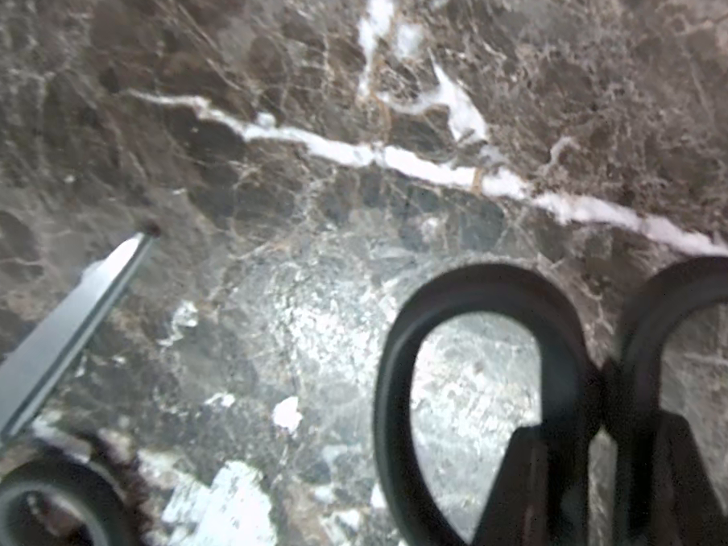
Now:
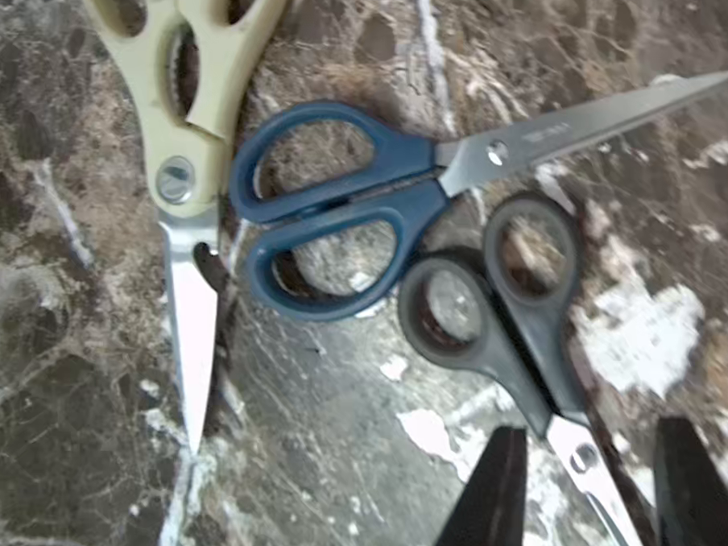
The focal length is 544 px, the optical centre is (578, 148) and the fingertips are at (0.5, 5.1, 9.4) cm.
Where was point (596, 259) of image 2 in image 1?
[139, 480]
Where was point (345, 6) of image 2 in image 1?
out of view
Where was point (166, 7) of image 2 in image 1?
out of view
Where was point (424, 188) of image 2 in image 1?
out of view
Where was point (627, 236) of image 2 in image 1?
[153, 444]
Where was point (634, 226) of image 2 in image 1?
[153, 431]
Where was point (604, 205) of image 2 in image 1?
[115, 427]
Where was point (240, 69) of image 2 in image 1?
out of view
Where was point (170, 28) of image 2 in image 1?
out of view
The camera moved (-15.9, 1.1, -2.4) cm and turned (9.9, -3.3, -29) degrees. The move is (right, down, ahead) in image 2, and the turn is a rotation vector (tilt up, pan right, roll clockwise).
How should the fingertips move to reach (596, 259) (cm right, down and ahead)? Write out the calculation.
Match in image 1: (139, 480)
Lens distortion: small
With the camera's turn undone = (139, 480) rotated by (-9.9, 3.3, 29) degrees = (23, 327)
Shift in x = 23 - 596 = -573 px
Pixels from centre = 23 - 578 = -555 px
Depth = (focal length * move right - pixels from centre * move ahead) / shift = (544 * (-15.9) - (-555) * (-2.4)) / (-573) = (-8649.6 - 1332) / (-573) = -9981.6 / (-573) = 17.4 cm
Right of the camera: about 0.6 cm
Down from the camera: about 3.3 cm
From the fingertips = (right, down, depth) - fingertips = (0.6, 3.3, 17.4) - (0.5, 5.1, 9.4) = (0.1, -1.8, 8.0) cm
Between the fingers? no
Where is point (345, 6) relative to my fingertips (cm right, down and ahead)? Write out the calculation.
Match in image 1: out of view, so can't triangulate
Estimated depth: about 19.4 cm
Right of the camera: about -8.3 cm
Down from the camera: about -4.7 cm
From the fingertips = (right, down, depth) - fingertips = (-8.3, -4.7, 19.4) - (0.5, 5.1, 9.4) = (-8.8, -9.8, 10.0) cm
Between the fingers? no
